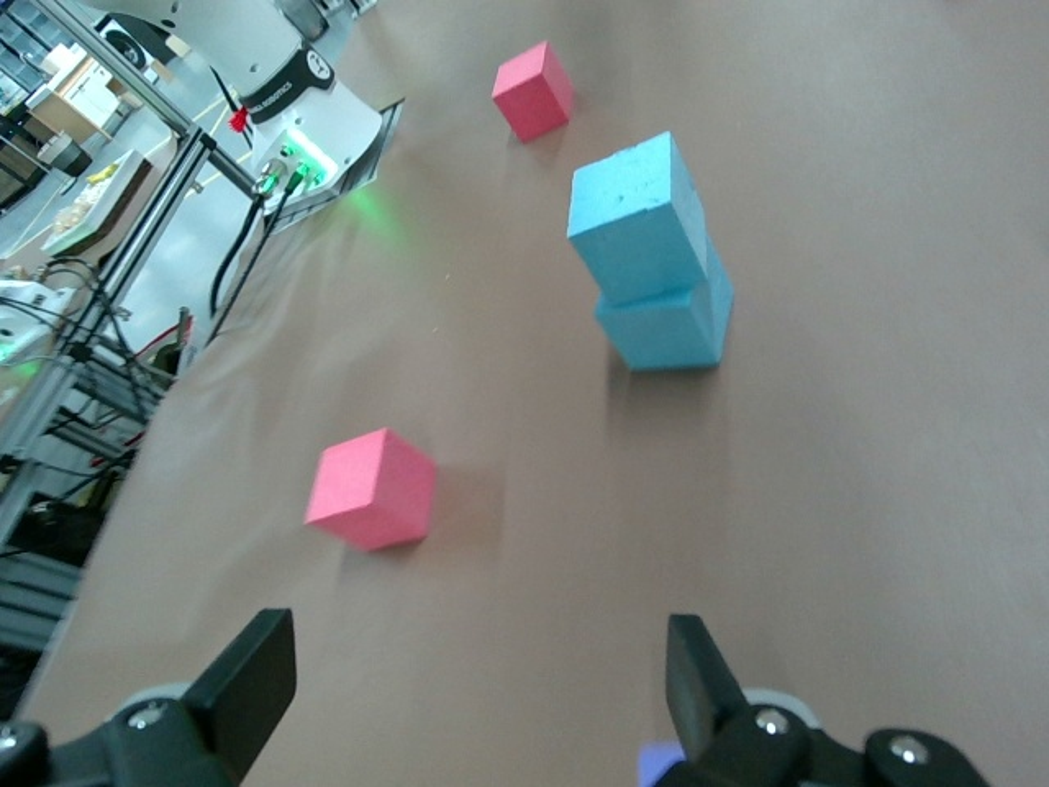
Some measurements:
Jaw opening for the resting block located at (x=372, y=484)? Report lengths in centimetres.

roughly 8.0 cm

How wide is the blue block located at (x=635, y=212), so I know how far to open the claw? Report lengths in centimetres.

roughly 7.3 cm

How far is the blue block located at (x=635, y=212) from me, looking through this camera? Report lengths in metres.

roughly 0.312 m

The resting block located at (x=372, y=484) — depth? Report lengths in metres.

roughly 0.409 m

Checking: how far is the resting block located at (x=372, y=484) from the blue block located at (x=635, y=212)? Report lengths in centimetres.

roughly 23.3 cm

